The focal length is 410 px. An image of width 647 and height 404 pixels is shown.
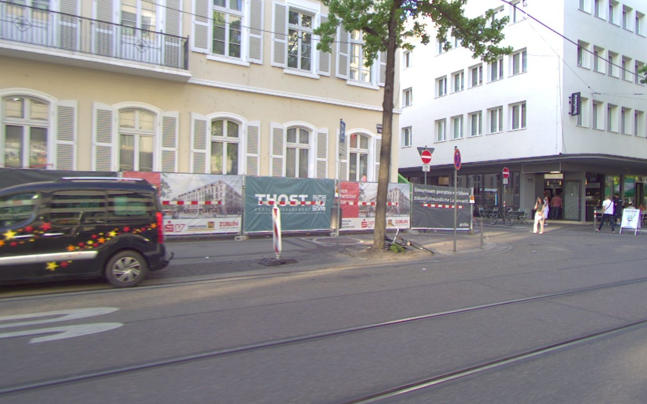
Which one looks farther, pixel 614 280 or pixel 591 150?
pixel 591 150

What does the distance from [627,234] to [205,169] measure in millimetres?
17168

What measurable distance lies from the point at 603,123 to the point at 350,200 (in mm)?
20033

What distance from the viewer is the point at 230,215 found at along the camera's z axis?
42.4 ft

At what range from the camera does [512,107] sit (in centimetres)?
2545

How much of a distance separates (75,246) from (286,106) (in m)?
9.15

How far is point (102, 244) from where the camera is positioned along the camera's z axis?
22.5ft

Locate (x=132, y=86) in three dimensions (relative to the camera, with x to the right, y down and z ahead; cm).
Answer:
(-563, -328, 1205)

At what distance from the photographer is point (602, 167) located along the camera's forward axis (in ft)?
81.5

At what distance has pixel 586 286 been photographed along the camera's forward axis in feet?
23.0

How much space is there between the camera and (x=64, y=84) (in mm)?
11246

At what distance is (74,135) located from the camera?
1139 cm

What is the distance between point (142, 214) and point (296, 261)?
351 cm

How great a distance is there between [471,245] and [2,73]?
13694mm

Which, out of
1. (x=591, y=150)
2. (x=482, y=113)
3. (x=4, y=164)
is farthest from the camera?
(x=482, y=113)

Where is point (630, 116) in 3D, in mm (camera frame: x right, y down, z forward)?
(20025, -5357, 25992)

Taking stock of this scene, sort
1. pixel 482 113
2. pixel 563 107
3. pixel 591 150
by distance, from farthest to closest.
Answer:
pixel 482 113
pixel 591 150
pixel 563 107

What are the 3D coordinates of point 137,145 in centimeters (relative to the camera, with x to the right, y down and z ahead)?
(-564, -165, 1239)

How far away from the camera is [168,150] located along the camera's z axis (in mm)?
12542

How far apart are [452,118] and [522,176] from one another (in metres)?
7.41

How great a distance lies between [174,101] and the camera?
1264cm

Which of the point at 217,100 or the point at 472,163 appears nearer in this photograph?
the point at 217,100

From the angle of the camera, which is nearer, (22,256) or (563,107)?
(22,256)
